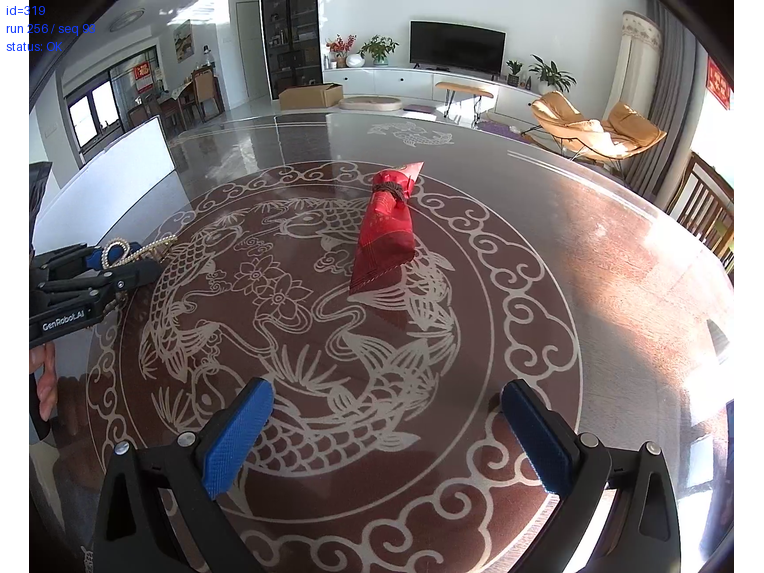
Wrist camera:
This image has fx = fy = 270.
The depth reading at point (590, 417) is 4.0 inches.
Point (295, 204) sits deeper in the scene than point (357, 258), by 2.1 inches.
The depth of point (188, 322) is 5.3 inches.
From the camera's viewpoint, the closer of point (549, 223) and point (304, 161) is point (549, 223).
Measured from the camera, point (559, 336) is 5.2 inches away.
